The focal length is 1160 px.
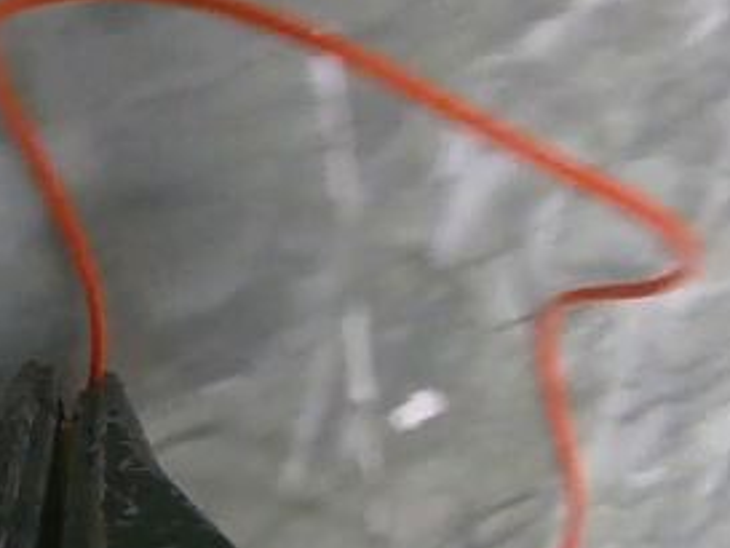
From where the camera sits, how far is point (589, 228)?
181 mm

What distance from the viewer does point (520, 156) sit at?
0.170 metres

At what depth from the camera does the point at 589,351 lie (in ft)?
0.626

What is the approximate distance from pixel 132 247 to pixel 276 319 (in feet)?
0.081

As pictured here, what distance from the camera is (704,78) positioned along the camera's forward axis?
0.181 m

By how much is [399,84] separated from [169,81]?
0.106 ft

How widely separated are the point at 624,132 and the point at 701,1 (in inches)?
0.82

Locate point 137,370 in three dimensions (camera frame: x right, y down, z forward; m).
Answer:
(-0.031, 0.013, 0.153)

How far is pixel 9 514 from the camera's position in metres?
0.092

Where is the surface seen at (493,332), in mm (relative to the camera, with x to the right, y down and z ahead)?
(18, 9, 180)

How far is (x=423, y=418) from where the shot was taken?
0.591 ft

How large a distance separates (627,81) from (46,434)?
101 millimetres

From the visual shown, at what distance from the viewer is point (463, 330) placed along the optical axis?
0.582 feet

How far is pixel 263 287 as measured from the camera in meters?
0.158

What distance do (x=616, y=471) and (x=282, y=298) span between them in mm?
74

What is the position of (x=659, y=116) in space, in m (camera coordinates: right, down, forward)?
(0.041, -0.023, 0.179)

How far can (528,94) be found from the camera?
0.548 ft
